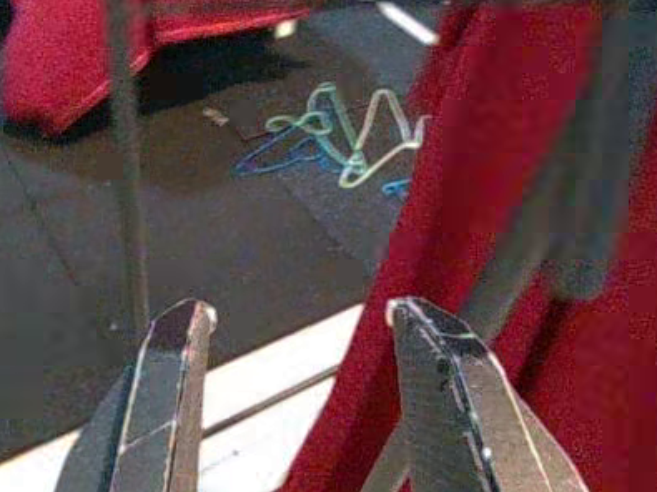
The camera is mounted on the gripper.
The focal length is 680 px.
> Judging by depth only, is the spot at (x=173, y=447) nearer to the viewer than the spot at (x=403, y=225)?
yes
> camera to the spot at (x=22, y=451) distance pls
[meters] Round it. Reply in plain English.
The distance between the camera and the spot at (x=22, y=451) comes out to 0.88 meters.
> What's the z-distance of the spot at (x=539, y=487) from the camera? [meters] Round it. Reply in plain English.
Looking through the camera, the spot at (x=539, y=487) is about 0.07 meters away.
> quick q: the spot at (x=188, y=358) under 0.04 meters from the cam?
no
